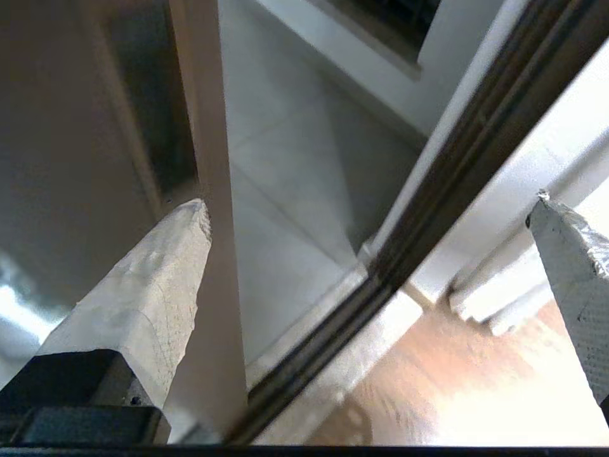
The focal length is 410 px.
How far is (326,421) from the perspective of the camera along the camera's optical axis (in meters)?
1.029

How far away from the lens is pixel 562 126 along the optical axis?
0.612 m

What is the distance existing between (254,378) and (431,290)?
1.771ft

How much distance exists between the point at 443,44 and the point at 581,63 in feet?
2.472

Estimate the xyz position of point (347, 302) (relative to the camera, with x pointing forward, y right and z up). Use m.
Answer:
(1.205, 0.126, -0.216)

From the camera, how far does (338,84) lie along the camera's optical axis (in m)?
1.620

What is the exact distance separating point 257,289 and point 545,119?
0.850m

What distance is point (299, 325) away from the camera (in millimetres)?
1169

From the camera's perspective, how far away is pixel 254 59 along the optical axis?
1620 millimetres

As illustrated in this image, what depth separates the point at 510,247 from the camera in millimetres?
855

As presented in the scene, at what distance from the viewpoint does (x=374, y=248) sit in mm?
1194

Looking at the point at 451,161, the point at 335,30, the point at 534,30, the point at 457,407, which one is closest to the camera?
the point at 534,30

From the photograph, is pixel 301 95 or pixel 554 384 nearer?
pixel 554 384

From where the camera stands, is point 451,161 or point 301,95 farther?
point 301,95

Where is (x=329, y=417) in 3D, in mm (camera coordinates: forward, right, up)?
(1034, 63, -479)

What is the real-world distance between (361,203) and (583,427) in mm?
926

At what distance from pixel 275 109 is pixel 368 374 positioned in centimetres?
97.3

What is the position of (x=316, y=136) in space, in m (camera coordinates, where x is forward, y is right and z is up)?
(1.489, 0.045, 0.331)

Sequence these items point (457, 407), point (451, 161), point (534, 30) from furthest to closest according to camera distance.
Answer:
point (457, 407) > point (451, 161) > point (534, 30)

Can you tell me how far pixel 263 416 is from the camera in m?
1.025

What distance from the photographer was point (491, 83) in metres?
0.630

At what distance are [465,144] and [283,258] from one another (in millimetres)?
679

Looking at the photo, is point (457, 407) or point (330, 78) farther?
point (330, 78)
